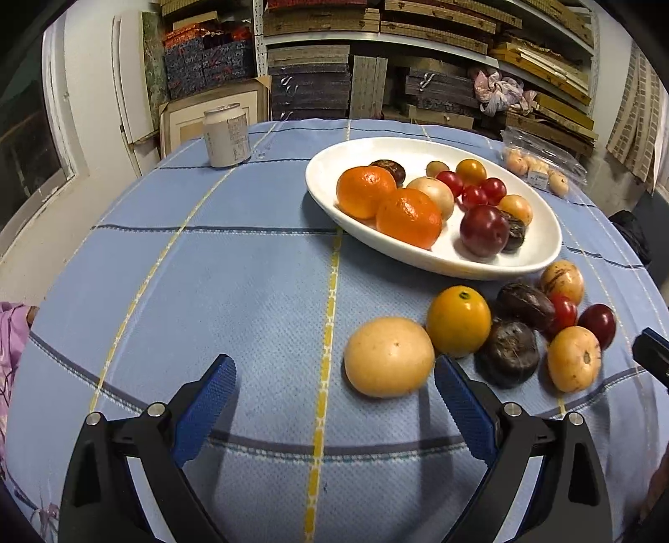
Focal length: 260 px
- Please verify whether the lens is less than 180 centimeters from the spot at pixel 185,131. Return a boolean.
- True
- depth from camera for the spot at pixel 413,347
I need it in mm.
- From the viewpoint of this photo, the spot at pixel 413,347 is 110 millimeters away.
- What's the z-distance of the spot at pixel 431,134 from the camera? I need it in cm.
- The camera is separated from the spot at pixel 431,134 by 43.2 centimeters.
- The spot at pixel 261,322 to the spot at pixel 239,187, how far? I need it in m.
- The distance of the spot at pixel 261,322 from the spot at pixel 239,187 is about 0.192 meters.
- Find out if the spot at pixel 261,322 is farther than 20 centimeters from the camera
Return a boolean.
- False
